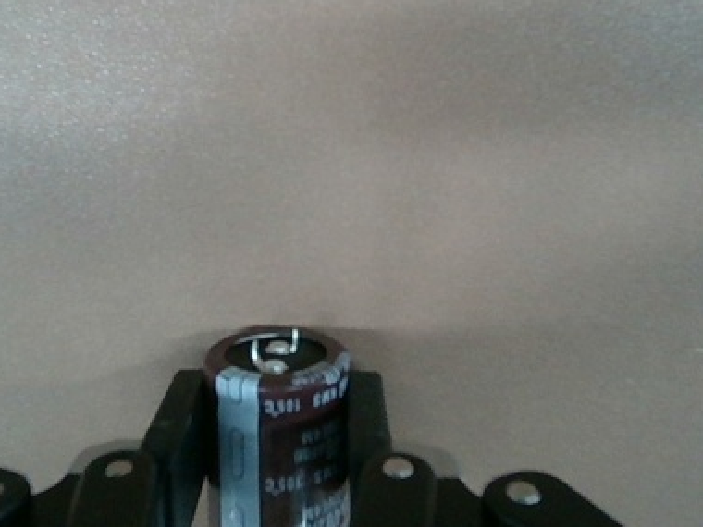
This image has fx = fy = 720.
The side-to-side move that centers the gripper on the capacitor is 0.1 inches right.
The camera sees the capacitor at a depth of 5.5 inches.
